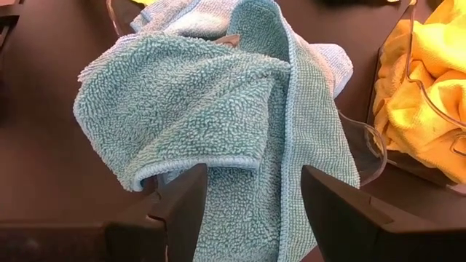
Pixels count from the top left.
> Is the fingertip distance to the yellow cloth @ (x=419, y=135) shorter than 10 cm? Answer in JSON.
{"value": false}
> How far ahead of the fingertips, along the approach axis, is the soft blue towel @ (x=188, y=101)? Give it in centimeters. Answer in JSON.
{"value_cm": 4.4}
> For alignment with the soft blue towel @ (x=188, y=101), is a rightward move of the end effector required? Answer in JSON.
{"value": false}
